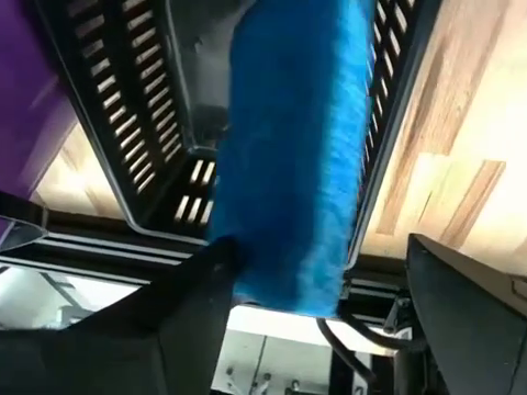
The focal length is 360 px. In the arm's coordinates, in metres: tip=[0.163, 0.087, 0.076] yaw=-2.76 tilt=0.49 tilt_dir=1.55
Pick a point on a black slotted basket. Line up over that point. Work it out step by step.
Black slotted basket: pixel (154, 144)
Going straight down, the gripper lands at: (328, 256)
Offset right in the image: about -0.092 m
Offset up in the image: about -0.016 m (measured in the arm's xy plane; from this camera angle, the point appears above the landing spot)
Image right, in the arm's axes = (cos(yaw), sin(yaw)) = (cos(-2.76), sin(-2.76)) = (-0.928, -0.372)
Image up, in the arm's axes = (-sin(yaw), cos(yaw)) = (0.372, -0.928)
Move = offset right * image right + offset up * image up = -0.092 * (-0.928, -0.372) + (-0.016) * (0.372, -0.928) = (0.079, 0.049) m
Goal = tip + move = (0.163, 0.087) + (0.079, 0.049) = (0.242, 0.136) m
Distance to move = sqrt(0.079^2 + 0.049^2) = 0.093 m
Lined up before the move (within 0.02 m)? 0.093 >= 0.02, so no
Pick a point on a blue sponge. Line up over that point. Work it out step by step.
Blue sponge: pixel (290, 144)
Going straight down, the gripper lands at: (328, 256)
Offset right in the image: about -0.016 m
Offset up in the image: about 0.028 m
Image right, in the arm's axes = (cos(yaw), sin(yaw)) = (cos(-2.76), sin(-2.76)) = (-0.928, -0.372)
Image up, in the arm's axes = (-sin(yaw), cos(yaw)) = (0.372, -0.928)
Move = offset right * image right + offset up * image up = -0.016 * (-0.928, -0.372) + 0.028 * (0.372, -0.928) = (0.025, -0.020) m
Goal = tip + move = (0.163, 0.087) + (0.025, -0.020) = (0.188, 0.067) m
Distance to move = sqrt(0.025^2 + (-0.020)^2) = 0.032 m
Lined up before the move (within 0.02 m)? 0.032 >= 0.02, so no
